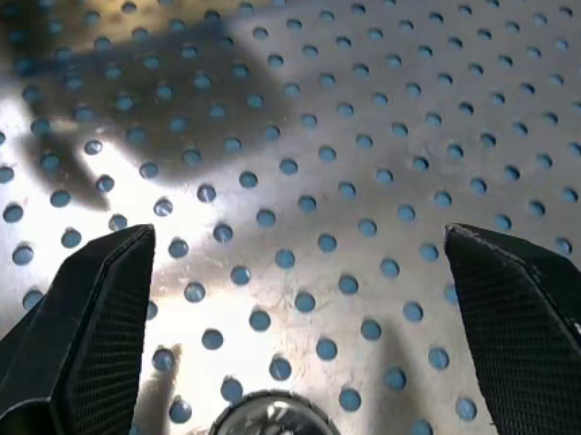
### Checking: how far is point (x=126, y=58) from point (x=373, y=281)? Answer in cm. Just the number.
12.0

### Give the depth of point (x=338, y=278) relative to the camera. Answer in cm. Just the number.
17.1

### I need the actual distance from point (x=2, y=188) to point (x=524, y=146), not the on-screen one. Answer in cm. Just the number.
18.7

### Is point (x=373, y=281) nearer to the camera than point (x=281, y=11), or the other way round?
point (x=373, y=281)

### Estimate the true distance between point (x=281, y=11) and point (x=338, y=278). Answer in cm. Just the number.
11.4

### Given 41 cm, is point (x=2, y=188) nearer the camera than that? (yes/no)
Yes.

